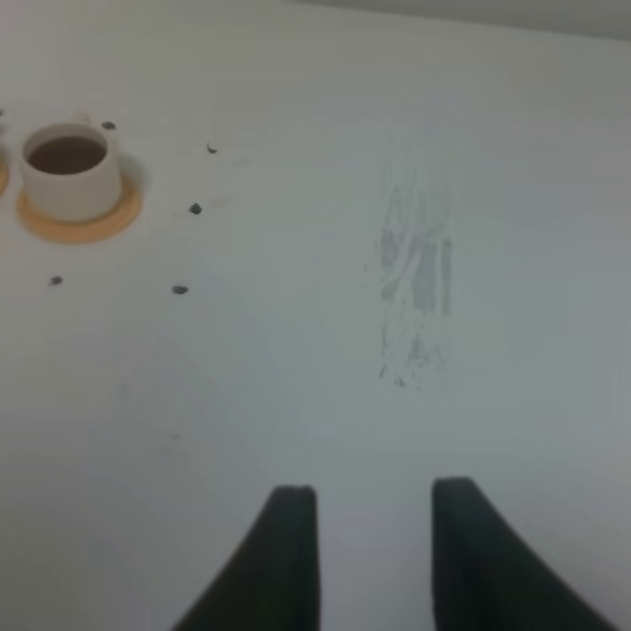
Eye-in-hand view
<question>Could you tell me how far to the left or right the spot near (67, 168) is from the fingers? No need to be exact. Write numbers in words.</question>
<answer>left sixteen centimetres</answer>
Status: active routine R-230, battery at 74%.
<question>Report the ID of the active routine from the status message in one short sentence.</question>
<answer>The active routine is R-230.</answer>
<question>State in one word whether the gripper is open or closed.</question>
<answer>Open</answer>
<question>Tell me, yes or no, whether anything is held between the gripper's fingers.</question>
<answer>No, nothing is held.</answer>
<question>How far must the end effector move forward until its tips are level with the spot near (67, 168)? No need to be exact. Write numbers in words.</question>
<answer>forty centimetres</answer>
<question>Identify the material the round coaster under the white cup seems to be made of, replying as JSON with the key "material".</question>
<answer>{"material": "wood"}</answer>
